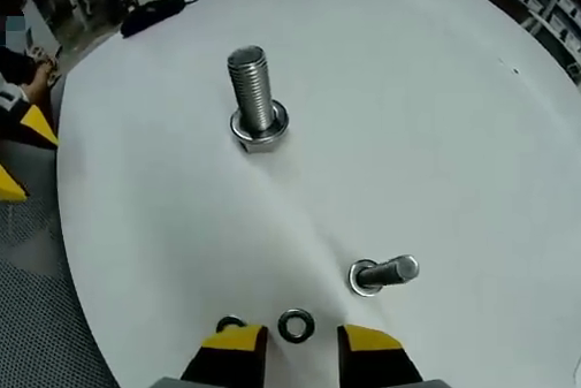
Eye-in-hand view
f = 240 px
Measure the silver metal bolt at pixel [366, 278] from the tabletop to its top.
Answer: About 60 millimeters.
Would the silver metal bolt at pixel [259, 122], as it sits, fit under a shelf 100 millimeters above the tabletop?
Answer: Yes.
